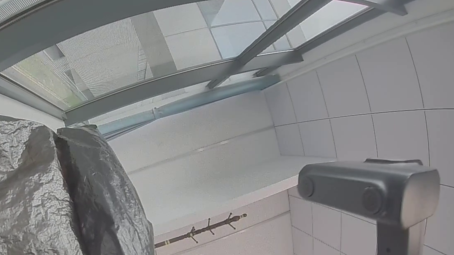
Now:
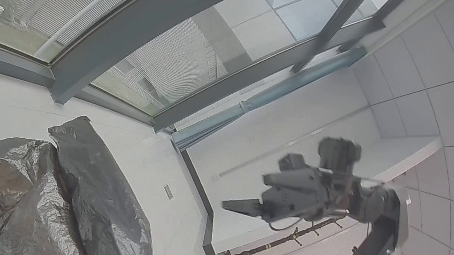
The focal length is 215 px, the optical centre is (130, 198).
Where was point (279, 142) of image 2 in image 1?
[187, 148]
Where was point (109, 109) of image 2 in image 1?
[17, 101]
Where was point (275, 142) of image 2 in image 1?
[183, 148]
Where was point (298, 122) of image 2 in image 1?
[205, 133]
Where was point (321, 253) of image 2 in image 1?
[218, 250]
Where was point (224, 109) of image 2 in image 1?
[137, 113]
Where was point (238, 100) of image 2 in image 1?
[152, 106]
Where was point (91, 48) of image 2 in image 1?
[0, 42]
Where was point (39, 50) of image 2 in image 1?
out of view
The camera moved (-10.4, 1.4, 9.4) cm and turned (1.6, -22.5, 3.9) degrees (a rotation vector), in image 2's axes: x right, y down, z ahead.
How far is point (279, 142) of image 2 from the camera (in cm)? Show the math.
Same point in image 1: (187, 148)
Lens distortion: too large to triangulate
Estimated depth ≈ 253.9 cm
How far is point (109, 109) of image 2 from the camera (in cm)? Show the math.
Same point in image 1: (17, 101)
Lens distortion: too large to triangulate
Estimated depth ≈ 131.1 cm
